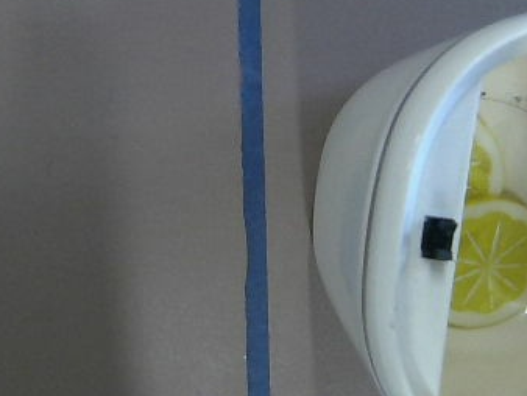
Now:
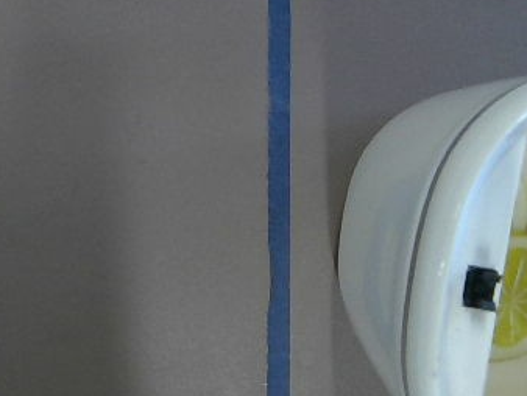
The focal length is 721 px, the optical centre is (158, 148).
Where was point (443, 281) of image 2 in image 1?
[398, 230]
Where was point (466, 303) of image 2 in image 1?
[425, 254]
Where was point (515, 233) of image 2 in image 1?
[489, 195]
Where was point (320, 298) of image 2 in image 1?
[297, 269]
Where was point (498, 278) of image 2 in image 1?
[454, 227]
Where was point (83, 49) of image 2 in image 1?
[52, 24]
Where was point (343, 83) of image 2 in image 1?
[315, 51]
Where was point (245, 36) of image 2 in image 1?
[215, 7]
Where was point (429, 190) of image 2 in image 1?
[385, 142]
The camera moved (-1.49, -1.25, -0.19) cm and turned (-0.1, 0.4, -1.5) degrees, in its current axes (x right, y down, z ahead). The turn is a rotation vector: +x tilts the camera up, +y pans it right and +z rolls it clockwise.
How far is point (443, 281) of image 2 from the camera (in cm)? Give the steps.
Match in image 1: (398, 230)
Lens distortion: small
With the camera's turn undone = (398, 230) rotated by (0.1, -0.4, 1.5) degrees = (390, 235)
Disparity in x = 390 − 443 = -53 px
Pixels from centre = 390 − 158 = 232 px
Depth = (focal length × move right − pixels from centre × move ahead) / disparity = (721 × (-1.49) − 232 × (-0.19)) / (-53) = (-1074.29 − (-44.08)) / (-53) = -1030.21 / (-53) = 19.4 cm
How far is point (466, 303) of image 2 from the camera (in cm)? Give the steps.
Match in image 1: (425, 254)
Lens distortion: small
With the camera's turn undone = (425, 254) rotated by (0.1, -0.4, 1.5) degrees = (416, 259)
Disparity in x = 416 − 466 = -50 px
Pixels from centre = 416 − 158 = 258 px
Depth = (focal length × move right − pixels from centre × move ahead) / disparity = (721 × (-1.49) − 258 × (-0.19)) / (-50) = (-1074.29 − (-49.02)) / (-50) = -1025.27 / (-50) = 20.5 cm
